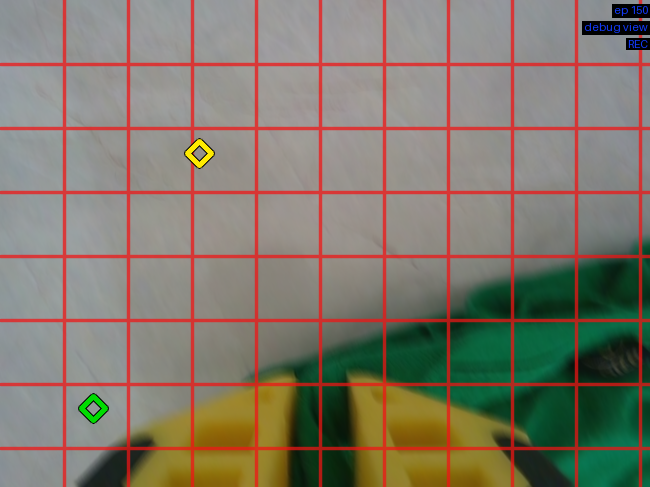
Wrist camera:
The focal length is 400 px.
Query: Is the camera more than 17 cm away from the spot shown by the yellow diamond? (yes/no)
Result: No.
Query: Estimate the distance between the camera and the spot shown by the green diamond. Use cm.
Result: About 11.8 cm.
